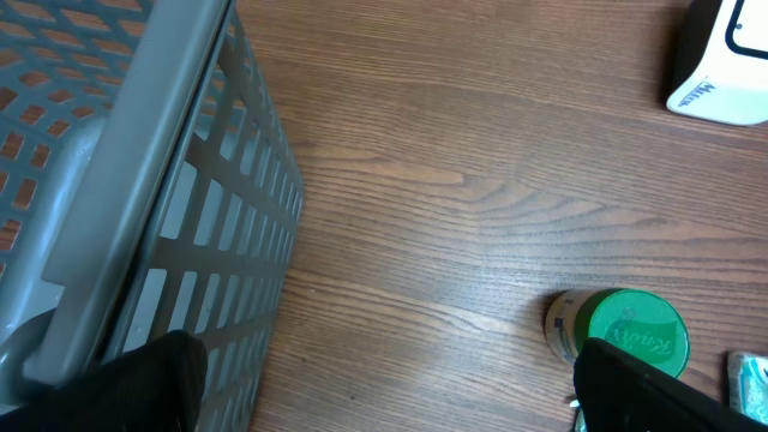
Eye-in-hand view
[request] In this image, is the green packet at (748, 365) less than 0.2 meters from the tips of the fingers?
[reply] no
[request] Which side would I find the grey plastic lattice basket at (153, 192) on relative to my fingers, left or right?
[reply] left
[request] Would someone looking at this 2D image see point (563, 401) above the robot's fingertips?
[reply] no
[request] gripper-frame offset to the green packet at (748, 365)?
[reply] 11.3 inches right; 6.6 inches down; 6.0 inches forward
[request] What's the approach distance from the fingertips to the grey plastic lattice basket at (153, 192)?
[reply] 0.3 inches
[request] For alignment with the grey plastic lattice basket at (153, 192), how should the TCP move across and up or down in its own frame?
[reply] 2.0 inches left; 1.6 inches up
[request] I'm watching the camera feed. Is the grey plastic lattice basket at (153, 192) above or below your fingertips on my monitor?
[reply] above
